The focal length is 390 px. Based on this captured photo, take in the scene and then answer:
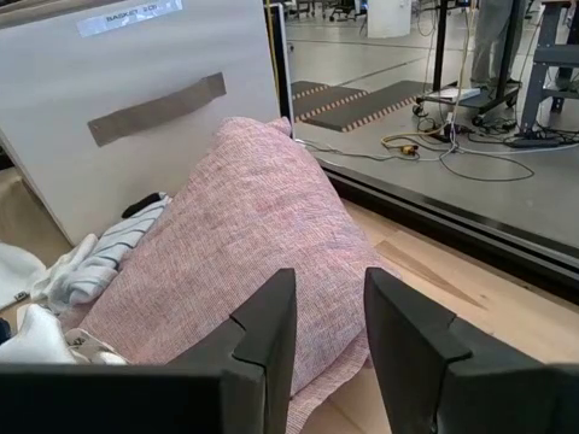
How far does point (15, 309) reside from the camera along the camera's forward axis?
33.5cm

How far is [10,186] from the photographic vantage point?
1.727ft

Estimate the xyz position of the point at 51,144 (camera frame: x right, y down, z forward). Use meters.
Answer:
(-0.210, -0.064, 0.342)

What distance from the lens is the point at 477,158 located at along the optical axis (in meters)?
2.145

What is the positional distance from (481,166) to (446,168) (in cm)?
17.9

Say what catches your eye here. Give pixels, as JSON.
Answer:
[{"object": "pink garment", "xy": [249, 229]}]

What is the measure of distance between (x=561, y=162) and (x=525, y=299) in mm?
2184

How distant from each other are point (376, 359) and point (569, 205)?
202.5 centimetres

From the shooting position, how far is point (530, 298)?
0.893 ft

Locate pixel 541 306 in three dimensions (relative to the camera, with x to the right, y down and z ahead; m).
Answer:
(0.171, 0.061, 0.265)

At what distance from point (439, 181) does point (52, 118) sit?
1.910m

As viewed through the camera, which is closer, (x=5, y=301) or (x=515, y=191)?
(x=5, y=301)

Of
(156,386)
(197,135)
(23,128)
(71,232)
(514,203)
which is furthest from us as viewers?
(514,203)

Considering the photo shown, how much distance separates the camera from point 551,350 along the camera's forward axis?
0.237 metres

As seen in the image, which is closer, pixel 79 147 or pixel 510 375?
pixel 510 375

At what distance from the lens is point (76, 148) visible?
357 mm

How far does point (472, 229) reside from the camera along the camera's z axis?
336 millimetres

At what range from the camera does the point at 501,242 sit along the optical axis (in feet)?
1.042
